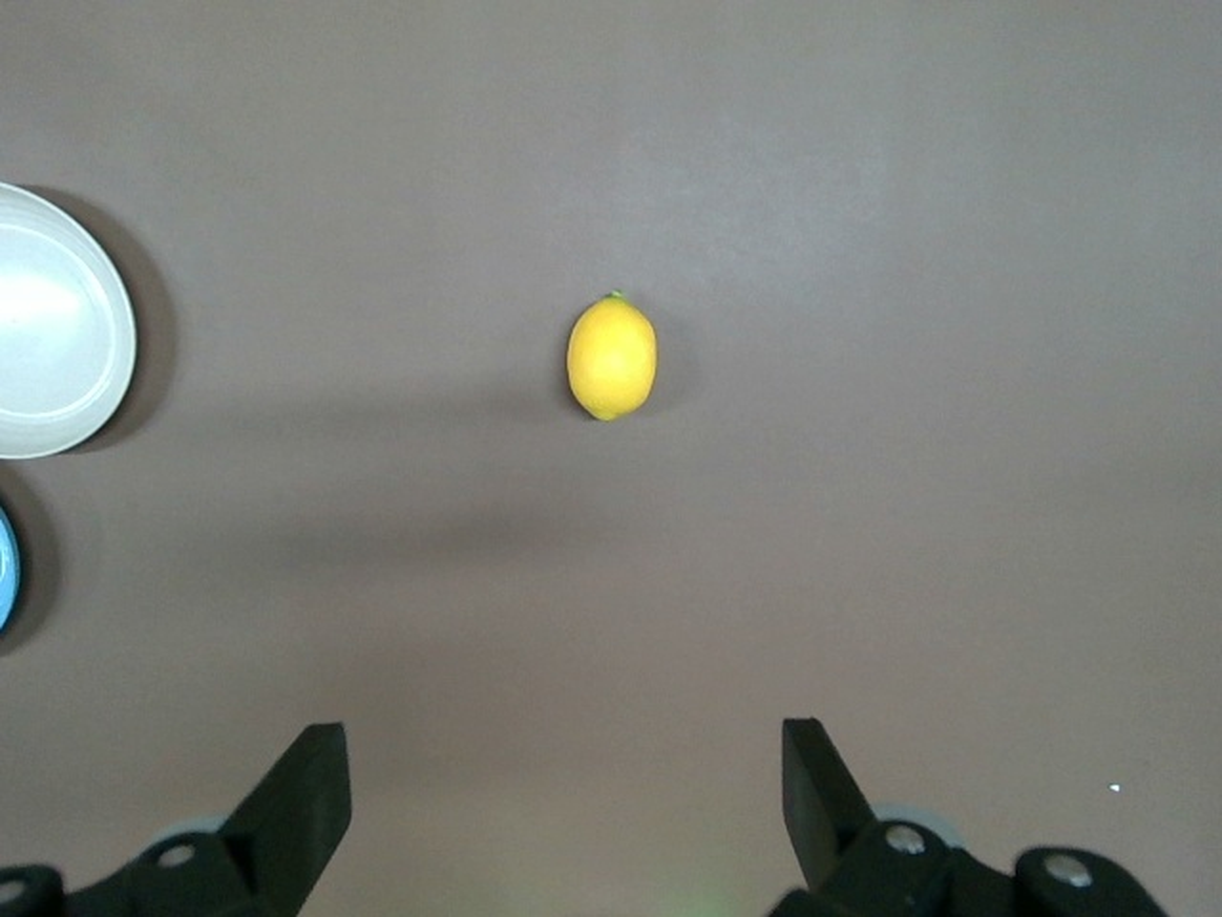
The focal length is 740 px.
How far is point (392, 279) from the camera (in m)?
0.55
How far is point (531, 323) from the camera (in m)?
0.56
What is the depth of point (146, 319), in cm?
55.5
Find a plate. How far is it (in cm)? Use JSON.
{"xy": [65, 306], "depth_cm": 54.5}
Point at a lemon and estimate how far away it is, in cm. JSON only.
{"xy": [613, 344], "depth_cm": 51.1}
